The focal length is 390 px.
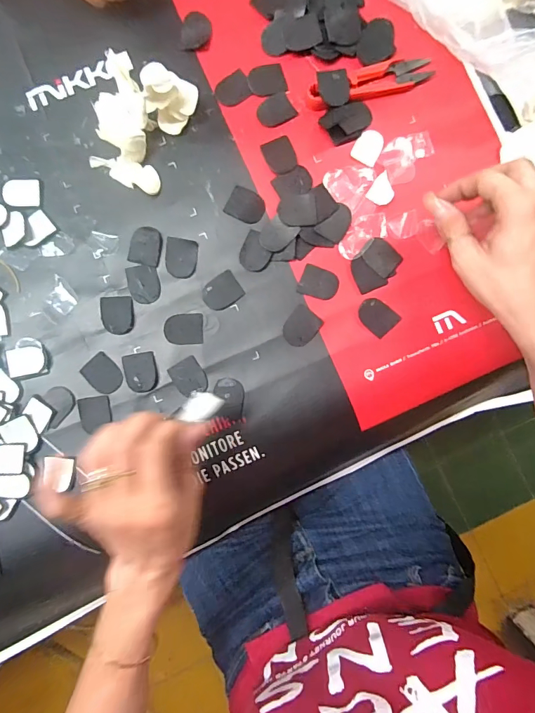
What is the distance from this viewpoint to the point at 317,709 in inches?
10.04

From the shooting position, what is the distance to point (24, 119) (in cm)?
35.8

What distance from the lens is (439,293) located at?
0.353m

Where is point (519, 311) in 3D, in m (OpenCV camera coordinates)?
(0.174, -0.031, 0.271)

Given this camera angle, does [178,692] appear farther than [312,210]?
Yes

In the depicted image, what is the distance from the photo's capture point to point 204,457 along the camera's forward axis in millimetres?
349

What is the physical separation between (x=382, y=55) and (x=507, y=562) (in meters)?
1.222

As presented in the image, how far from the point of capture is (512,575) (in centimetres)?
106.9

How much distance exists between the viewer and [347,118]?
1.147 ft

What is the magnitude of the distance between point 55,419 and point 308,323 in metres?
0.239

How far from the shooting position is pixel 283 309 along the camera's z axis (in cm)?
35.5

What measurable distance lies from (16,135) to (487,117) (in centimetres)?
42.8

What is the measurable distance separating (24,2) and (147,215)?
0.226 meters

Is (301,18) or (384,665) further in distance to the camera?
(301,18)

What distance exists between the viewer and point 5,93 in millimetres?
357

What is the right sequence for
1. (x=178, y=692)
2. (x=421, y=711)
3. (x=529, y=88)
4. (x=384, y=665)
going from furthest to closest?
(x=178, y=692), (x=529, y=88), (x=384, y=665), (x=421, y=711)

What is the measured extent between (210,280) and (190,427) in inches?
5.71

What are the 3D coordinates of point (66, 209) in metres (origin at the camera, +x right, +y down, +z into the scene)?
(-0.182, -0.133, 0.356)

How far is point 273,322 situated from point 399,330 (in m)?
0.112

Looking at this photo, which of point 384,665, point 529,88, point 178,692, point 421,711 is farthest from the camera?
point 178,692

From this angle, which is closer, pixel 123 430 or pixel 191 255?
pixel 123 430

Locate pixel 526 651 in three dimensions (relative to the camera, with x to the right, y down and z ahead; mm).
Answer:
(668, 760, 1014)

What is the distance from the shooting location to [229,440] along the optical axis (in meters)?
0.349
